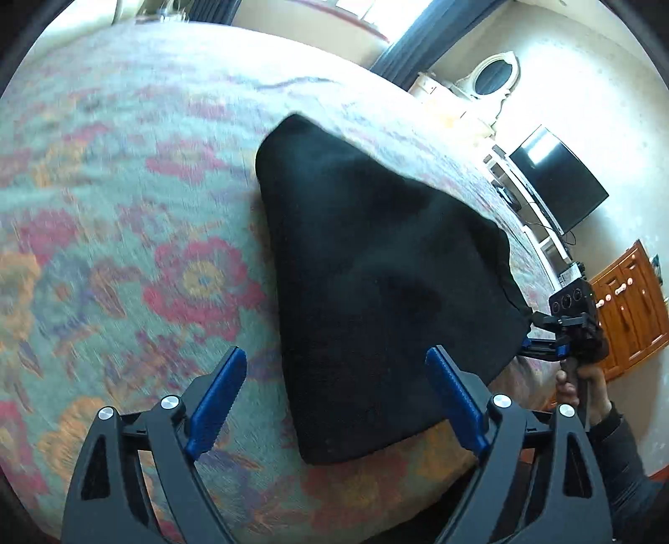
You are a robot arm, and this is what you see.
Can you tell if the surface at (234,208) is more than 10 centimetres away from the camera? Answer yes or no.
yes
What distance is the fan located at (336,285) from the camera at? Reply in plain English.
This image doesn't seem to have a fan in it.
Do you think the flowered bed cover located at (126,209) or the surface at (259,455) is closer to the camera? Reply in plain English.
Between the flowered bed cover located at (126,209) and the surface at (259,455), the lens is nearest to the surface at (259,455).
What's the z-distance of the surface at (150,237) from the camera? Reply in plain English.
The estimated depth of the surface at (150,237) from the camera is 15.3 centimetres.
